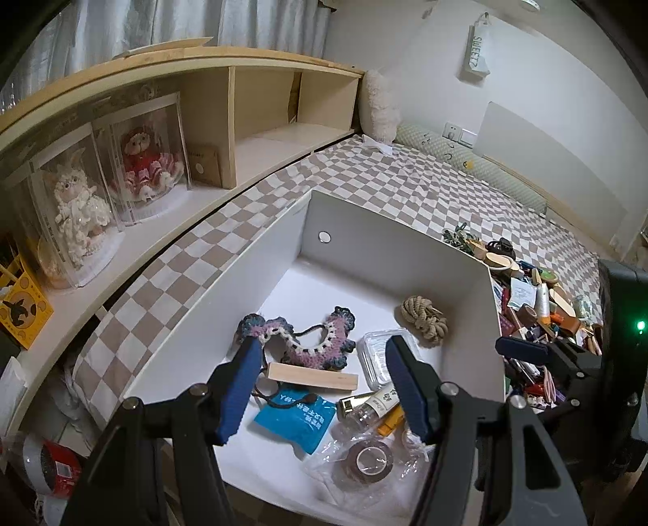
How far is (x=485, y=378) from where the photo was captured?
19.2 centimetres

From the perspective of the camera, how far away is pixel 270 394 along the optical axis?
0.231 metres

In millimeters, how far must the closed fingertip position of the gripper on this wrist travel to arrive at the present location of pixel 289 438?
135

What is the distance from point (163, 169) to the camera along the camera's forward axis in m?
0.364

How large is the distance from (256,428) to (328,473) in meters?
0.084

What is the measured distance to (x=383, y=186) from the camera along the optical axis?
644 mm

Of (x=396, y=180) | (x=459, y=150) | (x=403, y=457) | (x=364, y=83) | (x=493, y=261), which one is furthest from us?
(x=459, y=150)

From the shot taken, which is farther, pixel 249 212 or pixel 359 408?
pixel 249 212

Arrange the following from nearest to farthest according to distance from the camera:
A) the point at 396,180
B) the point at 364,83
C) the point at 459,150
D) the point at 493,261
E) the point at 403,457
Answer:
the point at 403,457 → the point at 493,261 → the point at 396,180 → the point at 364,83 → the point at 459,150

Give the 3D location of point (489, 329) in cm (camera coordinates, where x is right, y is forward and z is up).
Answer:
(18.4, 22.3, -5.8)

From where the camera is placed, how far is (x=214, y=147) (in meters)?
0.389

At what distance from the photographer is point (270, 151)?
0.630 metres

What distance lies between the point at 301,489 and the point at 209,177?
20.87 inches

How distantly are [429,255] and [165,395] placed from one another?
0.327m

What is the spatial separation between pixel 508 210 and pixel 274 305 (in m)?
0.991

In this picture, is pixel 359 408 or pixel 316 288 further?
pixel 316 288

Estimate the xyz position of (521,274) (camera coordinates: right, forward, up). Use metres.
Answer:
(0.478, 0.456, 0.005)

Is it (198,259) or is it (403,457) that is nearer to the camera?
(403,457)

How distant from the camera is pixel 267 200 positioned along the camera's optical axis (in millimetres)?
484

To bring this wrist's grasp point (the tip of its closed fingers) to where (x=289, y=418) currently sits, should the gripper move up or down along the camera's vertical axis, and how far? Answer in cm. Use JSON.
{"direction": "down", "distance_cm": 9.9}

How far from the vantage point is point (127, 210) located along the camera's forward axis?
328 millimetres

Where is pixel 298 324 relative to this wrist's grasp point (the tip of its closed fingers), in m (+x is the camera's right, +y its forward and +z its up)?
(-0.028, 0.173, -0.024)

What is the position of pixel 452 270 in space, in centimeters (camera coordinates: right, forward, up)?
(17.5, 30.2, 1.0)

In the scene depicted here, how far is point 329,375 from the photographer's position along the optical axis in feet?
0.796

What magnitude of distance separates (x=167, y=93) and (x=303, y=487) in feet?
1.853

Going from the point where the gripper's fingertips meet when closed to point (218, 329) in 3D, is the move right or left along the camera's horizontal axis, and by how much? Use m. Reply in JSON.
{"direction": "left", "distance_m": 0.094}

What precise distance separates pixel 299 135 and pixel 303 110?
0.847ft
